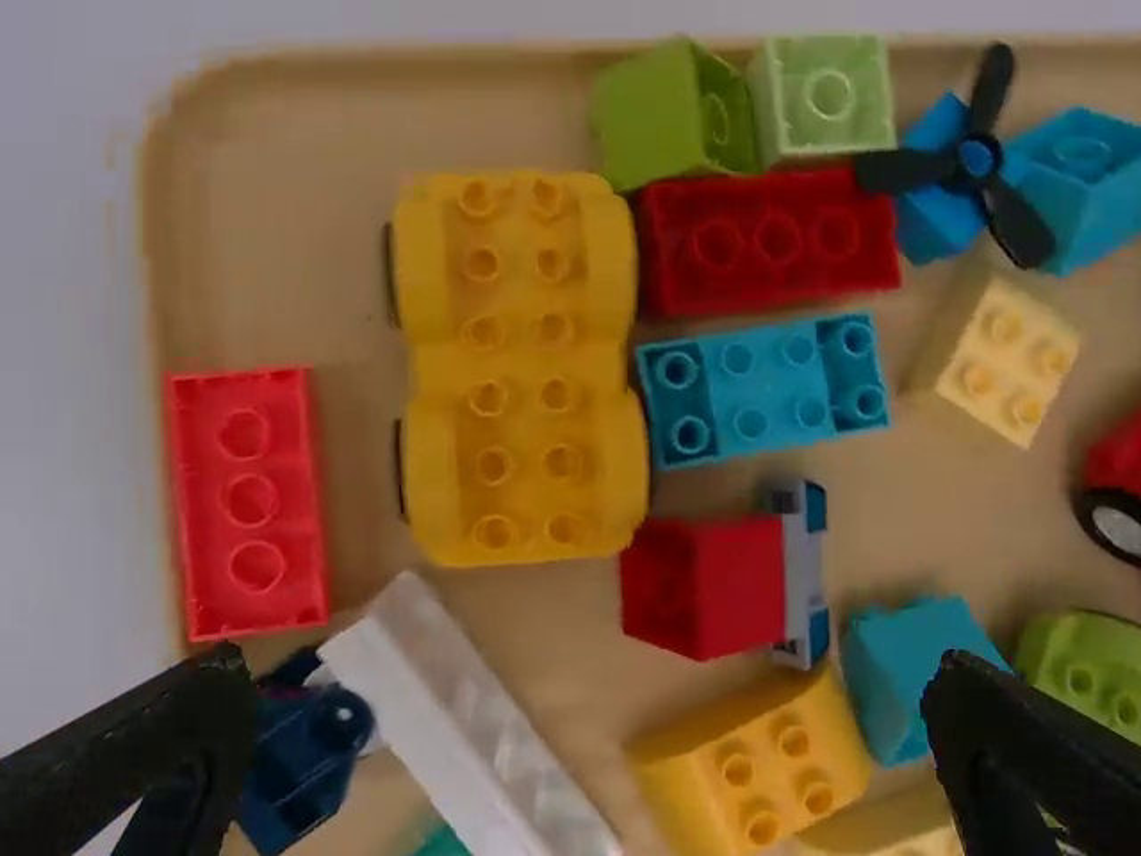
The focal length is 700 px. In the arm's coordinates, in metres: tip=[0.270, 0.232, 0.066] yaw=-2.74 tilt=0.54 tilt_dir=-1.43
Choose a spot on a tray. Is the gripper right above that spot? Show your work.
Tray: pixel (266, 179)
Spot straight below the gripper: (533, 585)
Offset right in the image ≈ -0.071 m
Offset up in the image ≈ 0.108 m
Image right, in the arm's axes = (cos(yaw), sin(yaw)) = (cos(-2.74), sin(-2.74)) = (-0.920, -0.391)
Image up, in the arm's axes = (-sin(yaw), cos(yaw)) = (0.391, -0.920)
Move = offset right × image right + offset up × image up = -0.071 × (-0.920, -0.391) + 0.108 × (0.391, -0.920) = (0.108, -0.072) m
New position = tip + move = (0.270, 0.232) + (0.108, -0.072) = (0.378, 0.160) m
Distance to move = √(0.108² + (-0.072)²) = 0.130 m
Lined up (within 0.02 m)? 0.130 ≥ 0.02, so no
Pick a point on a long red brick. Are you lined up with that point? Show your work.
Long red brick: pixel (771, 241)
Spot straight below the gripper: (533, 585)
Offset right in the image ≈ 0.060 m
Offset up in the image ≈ 0.091 m
Image right, in the arm's axes = (cos(yaw), sin(yaw)) = (cos(-2.74), sin(-2.74)) = (-0.920, -0.391)
Image up, in the arm's axes = (-sin(yaw), cos(yaw)) = (0.391, -0.920)
Move = offset right × image right + offset up × image up = 0.060 × (-0.920, -0.391) + 0.091 × (0.391, -0.920) = (-0.020, -0.107) m
New position = tip + move = (0.270, 0.232) + (-0.020, -0.107) = (0.250, 0.125) m
Distance to move = √((-0.020)² + (-0.107)²) = 0.109 m
Lined up (within 0.02 m)? 0.109 ≥ 0.02, so no
